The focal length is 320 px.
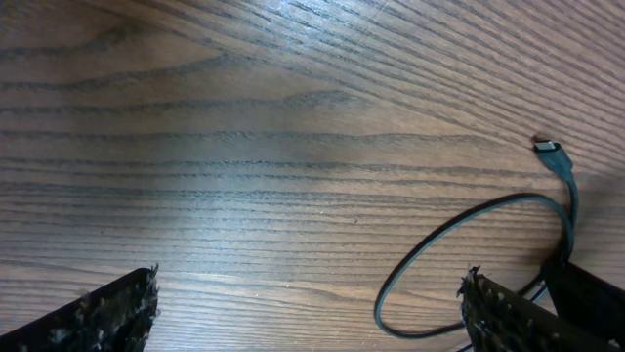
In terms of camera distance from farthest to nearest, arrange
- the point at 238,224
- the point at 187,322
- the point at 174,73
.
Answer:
the point at 187,322, the point at 238,224, the point at 174,73

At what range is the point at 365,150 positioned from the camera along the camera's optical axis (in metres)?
0.158

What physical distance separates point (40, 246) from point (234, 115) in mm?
112

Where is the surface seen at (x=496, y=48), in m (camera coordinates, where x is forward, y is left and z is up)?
(0.144, -0.083, 0.059)

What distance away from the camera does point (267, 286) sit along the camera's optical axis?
0.639ft

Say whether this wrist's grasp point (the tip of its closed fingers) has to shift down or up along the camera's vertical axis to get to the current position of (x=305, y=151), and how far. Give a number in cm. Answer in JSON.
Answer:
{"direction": "up", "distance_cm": 4.6}

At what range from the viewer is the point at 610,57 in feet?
0.524

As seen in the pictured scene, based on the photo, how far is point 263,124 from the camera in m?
0.139

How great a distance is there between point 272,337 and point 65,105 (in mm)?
188

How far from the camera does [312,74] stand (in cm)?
13.2

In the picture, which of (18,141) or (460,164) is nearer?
(18,141)

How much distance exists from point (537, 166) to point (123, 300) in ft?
0.712

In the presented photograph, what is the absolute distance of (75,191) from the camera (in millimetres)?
137

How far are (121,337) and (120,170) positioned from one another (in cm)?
7.8

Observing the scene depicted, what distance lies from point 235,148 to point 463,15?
11.3 cm

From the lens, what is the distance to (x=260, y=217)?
0.165m

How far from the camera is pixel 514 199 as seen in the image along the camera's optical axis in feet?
0.657

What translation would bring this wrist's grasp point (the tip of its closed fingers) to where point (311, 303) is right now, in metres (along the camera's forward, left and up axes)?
(0.117, 0.001, -0.051)

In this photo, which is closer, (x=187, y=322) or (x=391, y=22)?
(x=391, y=22)

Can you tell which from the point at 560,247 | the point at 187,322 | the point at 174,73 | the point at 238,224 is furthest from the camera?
the point at 560,247

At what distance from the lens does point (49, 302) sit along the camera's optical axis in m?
0.166

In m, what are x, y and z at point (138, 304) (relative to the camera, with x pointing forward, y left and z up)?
(0.086, 0.048, -0.035)

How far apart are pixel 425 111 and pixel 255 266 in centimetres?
12.4

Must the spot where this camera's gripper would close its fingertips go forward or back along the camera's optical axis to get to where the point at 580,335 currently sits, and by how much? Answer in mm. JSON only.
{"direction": "back", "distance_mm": 35}

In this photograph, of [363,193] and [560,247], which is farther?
[560,247]

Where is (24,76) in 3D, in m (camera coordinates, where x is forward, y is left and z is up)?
(0.111, 0.102, 0.035)

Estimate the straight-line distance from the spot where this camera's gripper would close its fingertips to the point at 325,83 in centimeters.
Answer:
8.4
